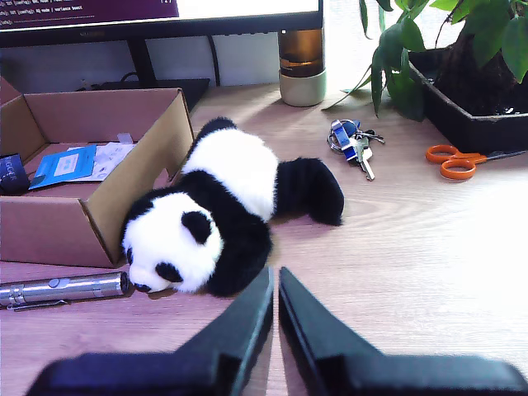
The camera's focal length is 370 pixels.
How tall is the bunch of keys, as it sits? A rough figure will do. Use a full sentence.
In this pose, the height of the bunch of keys is 2 centimeters.
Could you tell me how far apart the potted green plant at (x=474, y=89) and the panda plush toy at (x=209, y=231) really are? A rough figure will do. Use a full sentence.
The 3D distance between the potted green plant at (x=474, y=89) and the panda plush toy at (x=209, y=231) comes to 33 centimeters.
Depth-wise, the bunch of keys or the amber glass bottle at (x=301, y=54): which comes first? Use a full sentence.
Looking at the bunch of keys and the amber glass bottle at (x=301, y=54), what sits nearer the lens is the bunch of keys.
